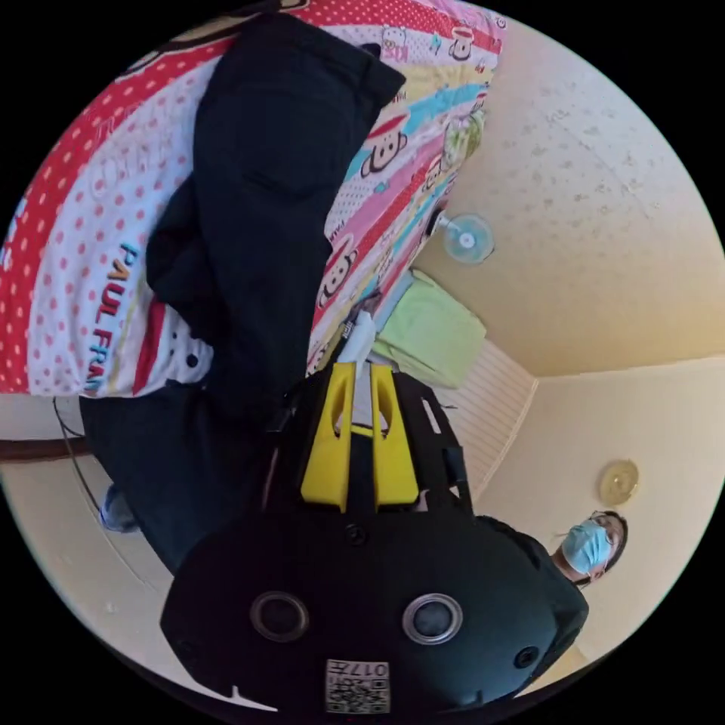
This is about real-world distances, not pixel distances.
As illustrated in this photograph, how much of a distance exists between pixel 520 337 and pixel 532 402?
89.3 cm

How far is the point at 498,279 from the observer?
1.311 m

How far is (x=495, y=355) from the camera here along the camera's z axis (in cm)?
210.2

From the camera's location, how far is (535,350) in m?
1.729

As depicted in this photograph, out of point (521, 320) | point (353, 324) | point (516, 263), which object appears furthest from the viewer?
point (521, 320)

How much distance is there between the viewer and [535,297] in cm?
121.8

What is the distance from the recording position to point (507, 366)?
2112 millimetres

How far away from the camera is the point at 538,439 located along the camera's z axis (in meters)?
1.708

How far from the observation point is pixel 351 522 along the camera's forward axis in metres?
0.049

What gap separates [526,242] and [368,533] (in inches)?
57.85

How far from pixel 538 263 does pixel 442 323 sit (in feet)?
3.201

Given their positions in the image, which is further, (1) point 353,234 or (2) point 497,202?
(2) point 497,202

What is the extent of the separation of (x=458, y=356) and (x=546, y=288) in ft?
3.211

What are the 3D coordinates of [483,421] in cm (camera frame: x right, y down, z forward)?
(125.7, 55.6, 207.9)

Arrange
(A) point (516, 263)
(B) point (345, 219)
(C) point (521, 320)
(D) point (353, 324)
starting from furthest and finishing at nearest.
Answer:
(C) point (521, 320) → (A) point (516, 263) → (D) point (353, 324) → (B) point (345, 219)

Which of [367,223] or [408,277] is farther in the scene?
[408,277]

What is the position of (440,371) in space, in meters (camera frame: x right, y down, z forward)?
(0.660, 0.021, 1.868)

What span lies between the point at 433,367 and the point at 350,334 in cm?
130.0

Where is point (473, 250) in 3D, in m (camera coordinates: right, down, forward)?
(0.568, -0.642, 0.965)

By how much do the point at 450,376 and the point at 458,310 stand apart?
61.7 centimetres

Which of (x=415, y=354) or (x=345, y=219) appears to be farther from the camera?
(x=415, y=354)

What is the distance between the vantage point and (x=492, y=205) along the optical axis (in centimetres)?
82.3

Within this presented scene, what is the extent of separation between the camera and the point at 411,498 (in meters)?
0.061
